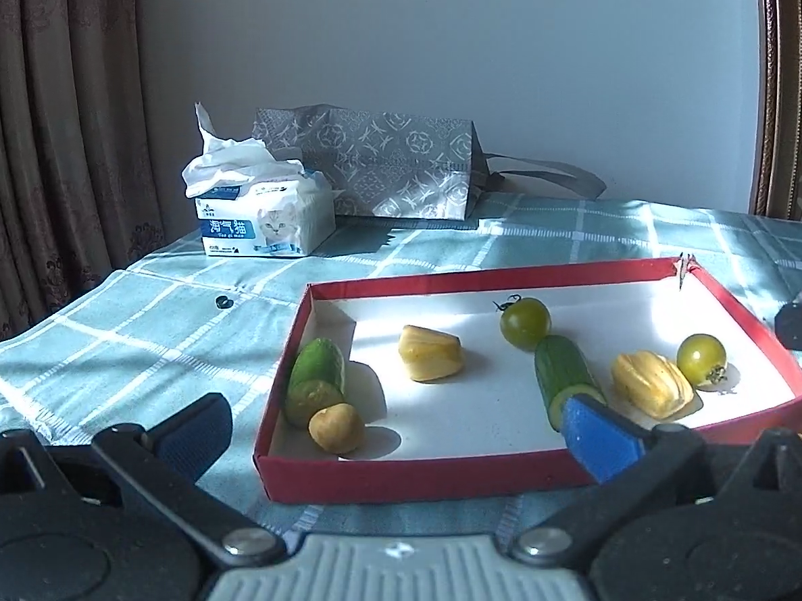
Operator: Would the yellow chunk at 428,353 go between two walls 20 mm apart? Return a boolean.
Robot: False
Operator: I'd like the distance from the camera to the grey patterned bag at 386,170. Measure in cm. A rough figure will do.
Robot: The grey patterned bag at 386,170 lies at roughly 59 cm from the camera.
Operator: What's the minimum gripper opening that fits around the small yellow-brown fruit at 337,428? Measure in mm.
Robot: Width-wise, the small yellow-brown fruit at 337,428 comes in at 27 mm.
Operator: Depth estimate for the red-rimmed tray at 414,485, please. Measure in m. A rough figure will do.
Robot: Along the camera's viewing axis, the red-rimmed tray at 414,485 is 0.22 m out.
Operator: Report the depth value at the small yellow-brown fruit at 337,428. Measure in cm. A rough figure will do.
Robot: From where the picture was taken, the small yellow-brown fruit at 337,428 is about 25 cm away.
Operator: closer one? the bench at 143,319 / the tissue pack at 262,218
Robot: Comparing how far the bench at 143,319 and the tissue pack at 262,218 are from the camera, the nearer is the bench.
